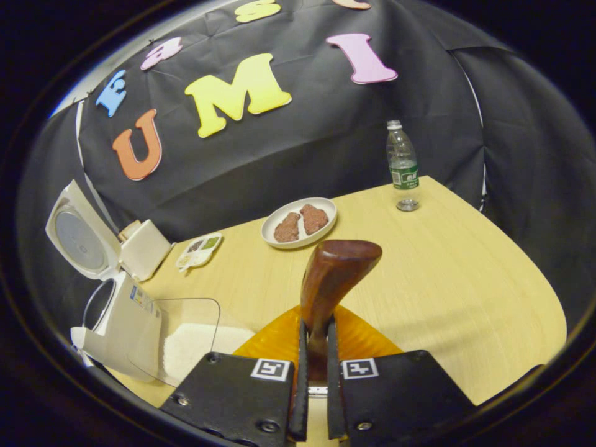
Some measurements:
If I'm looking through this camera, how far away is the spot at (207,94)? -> 53.2cm from the camera.
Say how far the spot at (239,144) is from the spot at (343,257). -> It comes to 67.2cm.
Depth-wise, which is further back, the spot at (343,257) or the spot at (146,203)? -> The spot at (146,203) sits farther back.
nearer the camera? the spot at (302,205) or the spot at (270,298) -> That's the spot at (270,298).
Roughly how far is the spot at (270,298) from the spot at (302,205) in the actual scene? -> That's roughly 33.2cm.
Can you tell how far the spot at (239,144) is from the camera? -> 62.5cm, roughly.
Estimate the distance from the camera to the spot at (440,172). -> 60.6cm from the camera.
